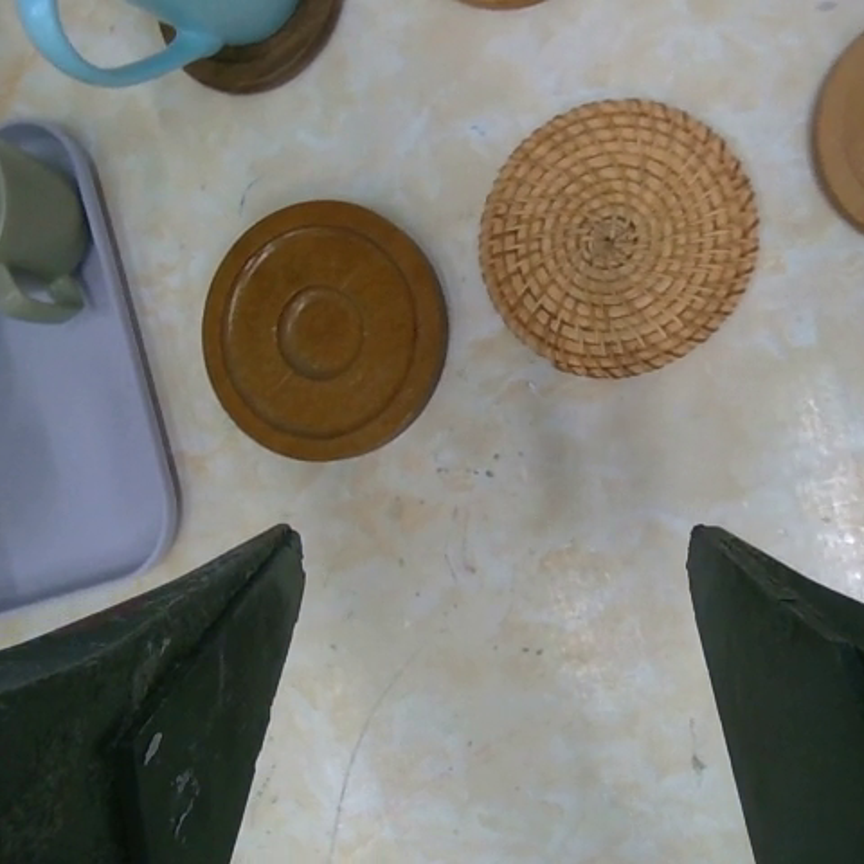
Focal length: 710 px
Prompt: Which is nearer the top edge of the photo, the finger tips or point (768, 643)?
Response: The finger tips.

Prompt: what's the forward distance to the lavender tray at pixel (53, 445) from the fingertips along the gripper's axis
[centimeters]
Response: 13.3 centimeters.

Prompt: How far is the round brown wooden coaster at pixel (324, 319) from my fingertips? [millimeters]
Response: 183 millimeters.

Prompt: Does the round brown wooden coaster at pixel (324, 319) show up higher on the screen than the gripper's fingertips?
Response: Yes.

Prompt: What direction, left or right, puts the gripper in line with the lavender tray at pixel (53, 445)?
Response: Left.

